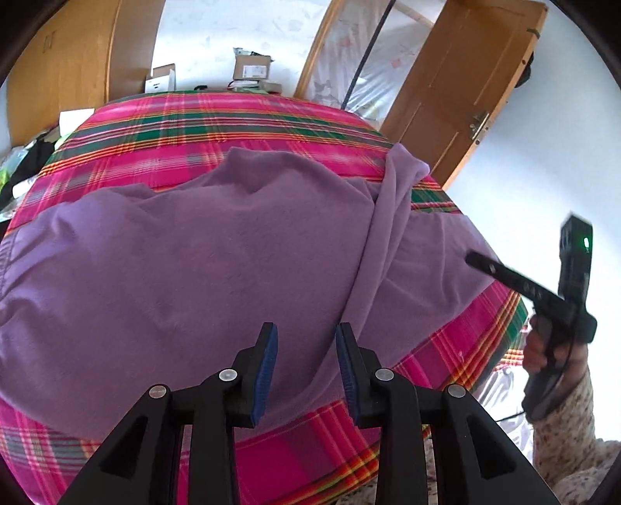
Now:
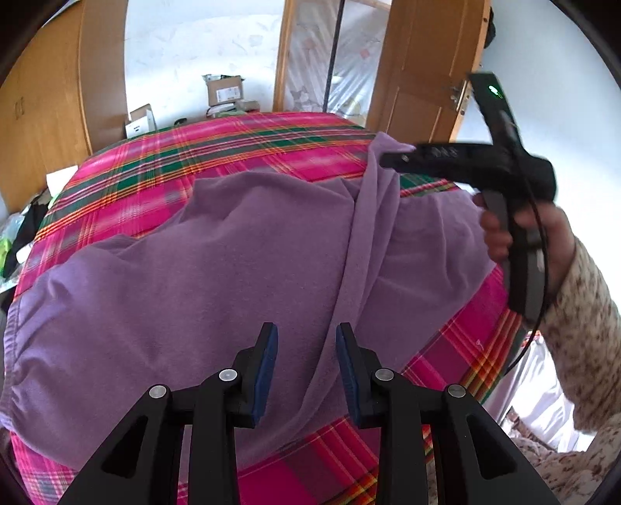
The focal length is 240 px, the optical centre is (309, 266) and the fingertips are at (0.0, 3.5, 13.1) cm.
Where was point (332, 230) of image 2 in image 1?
[354, 226]
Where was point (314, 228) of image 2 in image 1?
[339, 220]
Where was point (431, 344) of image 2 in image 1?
[421, 347]
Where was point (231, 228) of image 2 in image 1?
[264, 202]
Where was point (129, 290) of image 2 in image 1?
[145, 242]
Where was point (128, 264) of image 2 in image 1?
[148, 215]
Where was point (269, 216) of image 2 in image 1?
[300, 199]
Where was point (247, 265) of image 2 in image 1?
[275, 240]
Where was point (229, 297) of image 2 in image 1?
[254, 267]
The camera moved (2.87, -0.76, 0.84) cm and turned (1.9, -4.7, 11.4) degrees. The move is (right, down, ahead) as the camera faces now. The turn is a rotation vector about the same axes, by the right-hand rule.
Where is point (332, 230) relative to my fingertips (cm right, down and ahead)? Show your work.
In image 1: (354, 226)
Lens distortion: small
Corrected for the turn = (354, 226) rotated by (-1.9, 4.7, -11.4) degrees = (366, 223)
Shift in x = 366 − 332 = 34 px
Pixels from centre = 366 − 309 = 57 px
Depth = (focal length × move right − pixels from centre × move ahead) ÷ shift = (240 × 2.87 − 57 × 0.84) ÷ 34 = (688.8 − 47.88) ÷ 34 = 640.92 ÷ 34 = 18.9 cm
Right of the camera = (x − centre x) × depth ÷ focal length = (332 − 309) × 18.9 ÷ 240 = 1.8 cm
Down from the camera = (y − centre y) × depth ÷ focal length = (230 − 266) × 18.9 ÷ 240 = -2.8 cm
From the fingertips = (right, down, depth) − fingertips = (1.8, -2.8, 18.9) − (0.0, 3.5, 13.1) = (1.8, -6.3, 5.8) cm
Between the fingers? no
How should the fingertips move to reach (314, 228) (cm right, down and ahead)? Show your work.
In image 1: (339, 220)
Lens distortion: small
Corrected for the turn = (339, 220) rotated by (-1.9, 4.7, -11.4) degrees = (350, 221)
Shift in x = 350 − 314 = 36 px
Pixels from centre = 350 − 309 = 41 px
Depth = (focal length × move right − pixels from centre × move ahead) ÷ shift = (240 × 2.87 − 41 × 0.84) ÷ 36 = (688.8 − 34.44) ÷ 36 = 654.36 ÷ 36 = 18.2 cm
Right of the camera = (x − centre x) × depth ÷ focal length = (314 − 309) × 18.2 ÷ 240 = 0.4 cm
Down from the camera = (y − centre y) × depth ÷ focal length = (228 − 266) × 18.2 ÷ 240 = -2.9 cm
From the fingertips = (right, down, depth) − fingertips = (0.4, -2.9, 18.2) − (0.0, 3.5, 13.1) = (0.4, -6.4, 5.1) cm
Between the fingers? no
